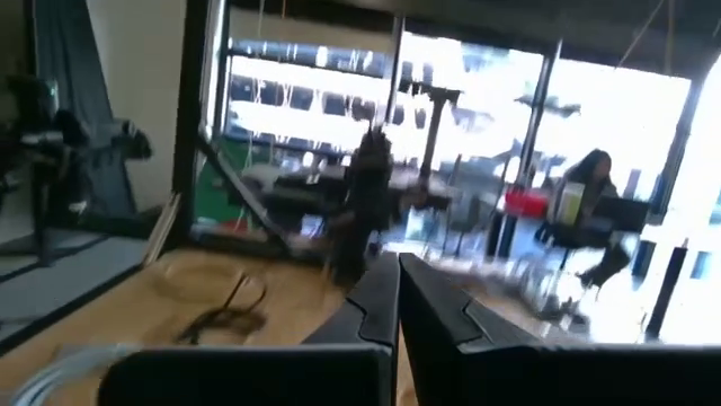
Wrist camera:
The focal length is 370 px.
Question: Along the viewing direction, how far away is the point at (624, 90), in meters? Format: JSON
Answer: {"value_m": 3.18}

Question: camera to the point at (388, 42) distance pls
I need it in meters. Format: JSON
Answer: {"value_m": 3.23}

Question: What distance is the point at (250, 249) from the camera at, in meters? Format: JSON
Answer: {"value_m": 0.77}

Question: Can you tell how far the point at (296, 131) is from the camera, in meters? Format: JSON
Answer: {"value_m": 3.41}

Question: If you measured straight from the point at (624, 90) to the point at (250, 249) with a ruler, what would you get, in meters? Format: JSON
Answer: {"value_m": 3.65}

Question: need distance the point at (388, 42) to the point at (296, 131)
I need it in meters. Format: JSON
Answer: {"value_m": 1.15}

